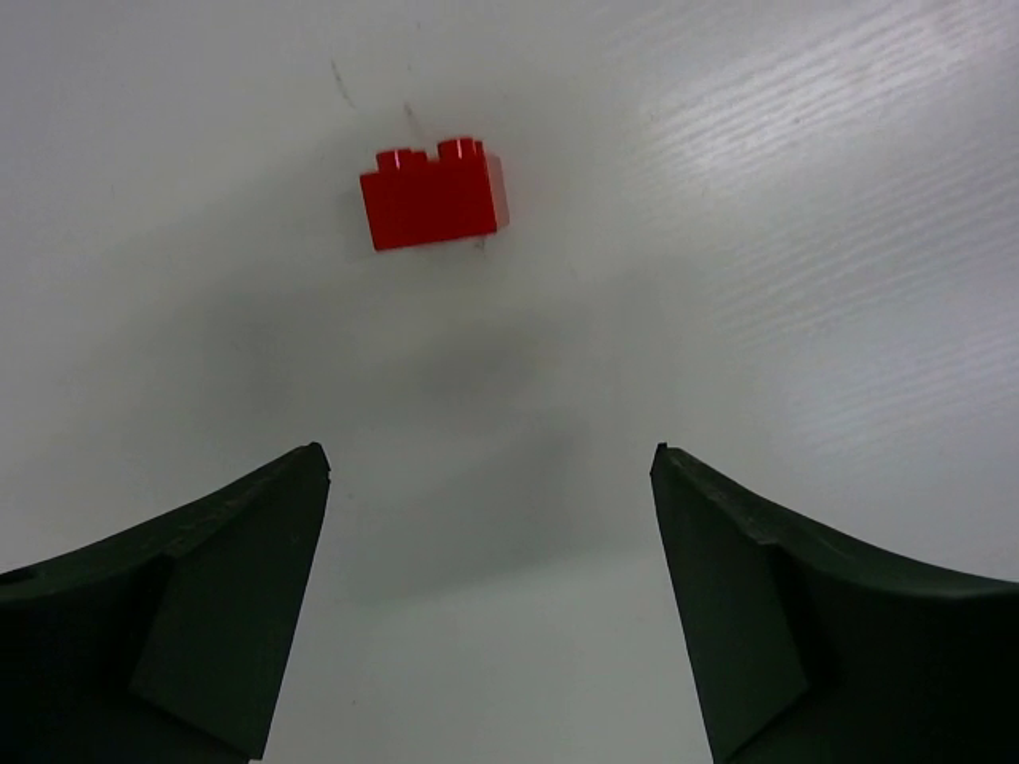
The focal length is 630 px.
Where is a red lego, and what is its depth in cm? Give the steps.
Location: (422, 199)
Edge pixels: (427, 156), (441, 240)
Apparent size = √((441 − 427)² + (240 − 156)²) = 85 px
Real size ≈ 2.0 cm
Depth = focal length × real size / apparent size = 630 × 2.0 / 85 = 14.8 cm
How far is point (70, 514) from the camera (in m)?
0.23
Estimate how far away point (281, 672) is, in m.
0.12
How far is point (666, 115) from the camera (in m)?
0.17
